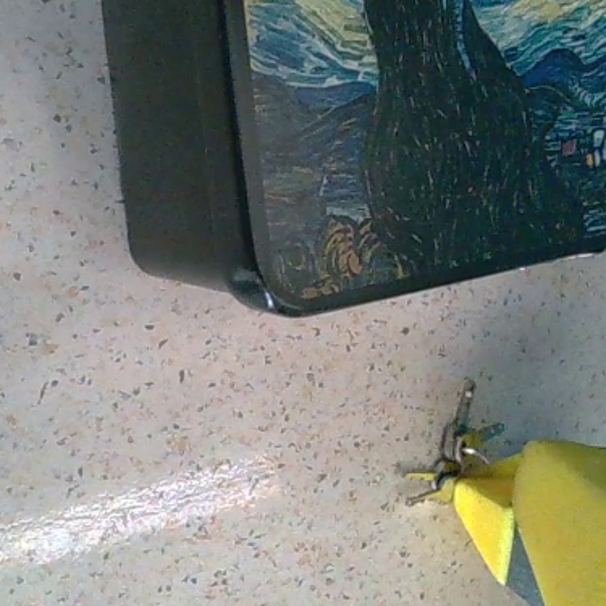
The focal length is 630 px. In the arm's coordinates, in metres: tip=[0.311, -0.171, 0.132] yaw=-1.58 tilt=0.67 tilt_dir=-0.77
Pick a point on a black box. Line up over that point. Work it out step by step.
Black box: pixel (404, 71)
Going straight down, the gripper lands at: (41, 344)
Offset right in the image ≈ 0.069 m
Offset up in the image ≈ 0.076 m
Image right, in the arm's axes = (cos(yaw), sin(yaw)) = (cos(-1.58), sin(-1.58)) = (-0.009, -1.000)
Image up, in the arm's axes = (-sin(yaw), cos(yaw)) = (1.000, -0.009)
Move = offset right × image right + offset up × image up = 0.069 × (-0.009, -1.000) + 0.076 × (1.000, -0.009) = (0.075, -0.070) m
Target = tip + move = (0.311, -0.171) + (0.075, -0.070) = (0.386, -0.241) m
Length of the move = √(0.075² + (-0.070)²) = 0.103 m
Lined up before moving (within 0.02 m)? 0.103 ≥ 0.02, so no
